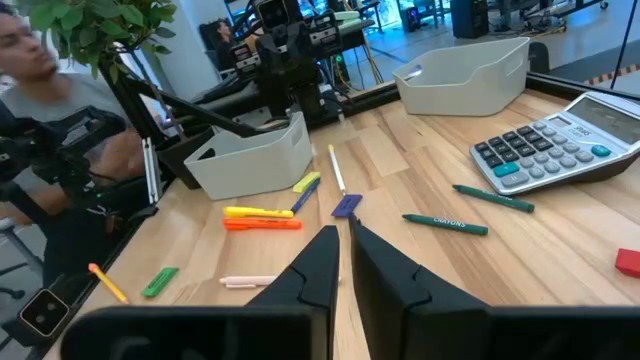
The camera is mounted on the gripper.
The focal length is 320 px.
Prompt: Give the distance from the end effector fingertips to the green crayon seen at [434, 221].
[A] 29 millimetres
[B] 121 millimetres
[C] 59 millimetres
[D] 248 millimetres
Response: [D]

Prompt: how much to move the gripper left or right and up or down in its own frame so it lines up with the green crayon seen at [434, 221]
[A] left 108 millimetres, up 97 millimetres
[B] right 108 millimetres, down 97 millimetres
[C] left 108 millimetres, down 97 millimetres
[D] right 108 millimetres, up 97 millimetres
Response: [B]

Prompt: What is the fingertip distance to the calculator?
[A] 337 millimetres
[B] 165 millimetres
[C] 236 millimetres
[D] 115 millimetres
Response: [A]

